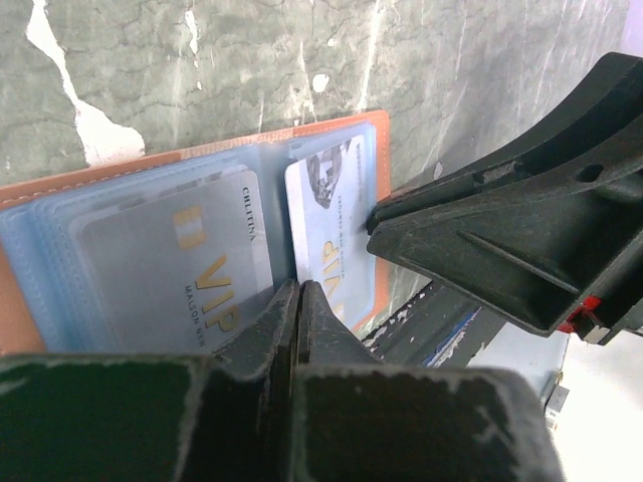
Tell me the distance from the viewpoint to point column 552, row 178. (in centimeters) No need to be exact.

Depth: 14 cm.

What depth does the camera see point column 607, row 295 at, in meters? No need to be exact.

About 0.15 m from the camera.

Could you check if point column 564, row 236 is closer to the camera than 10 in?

Yep

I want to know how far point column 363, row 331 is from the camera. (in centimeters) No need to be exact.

The depth is 21 cm.

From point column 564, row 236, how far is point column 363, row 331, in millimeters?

My estimate is 106 mm.

